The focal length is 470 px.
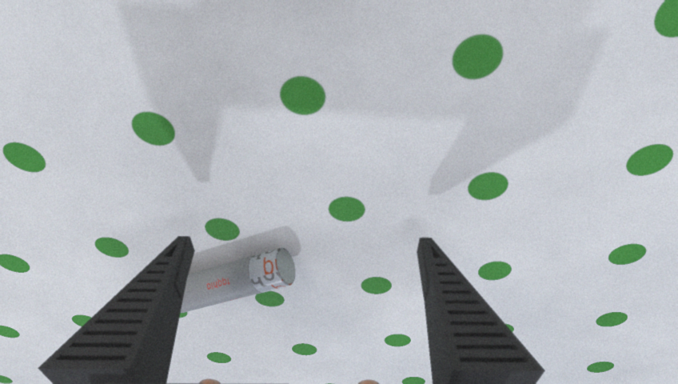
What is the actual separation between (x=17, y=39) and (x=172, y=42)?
0.040m

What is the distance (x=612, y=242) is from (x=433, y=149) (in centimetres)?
8.0

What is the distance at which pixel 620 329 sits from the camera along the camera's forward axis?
0.209 m

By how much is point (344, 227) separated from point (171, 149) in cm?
6.4

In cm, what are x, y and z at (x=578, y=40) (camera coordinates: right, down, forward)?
(5.9, -3.7, 11.5)

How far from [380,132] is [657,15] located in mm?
72

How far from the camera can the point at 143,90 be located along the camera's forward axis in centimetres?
13.0

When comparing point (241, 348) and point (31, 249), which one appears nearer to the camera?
point (31, 249)

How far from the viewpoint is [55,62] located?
0.125 m

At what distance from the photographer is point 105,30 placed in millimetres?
118

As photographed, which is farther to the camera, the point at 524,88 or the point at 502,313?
the point at 502,313

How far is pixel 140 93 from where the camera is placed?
13.1 centimetres

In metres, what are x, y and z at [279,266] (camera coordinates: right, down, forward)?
(-0.021, 0.027, 0.168)

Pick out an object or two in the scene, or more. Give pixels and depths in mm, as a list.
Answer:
- battery (239, 279): 172 mm

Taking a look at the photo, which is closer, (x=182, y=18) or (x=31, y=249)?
(x=182, y=18)

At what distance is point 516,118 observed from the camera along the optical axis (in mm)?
132

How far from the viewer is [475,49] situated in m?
0.118

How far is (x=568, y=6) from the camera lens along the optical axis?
10.9cm
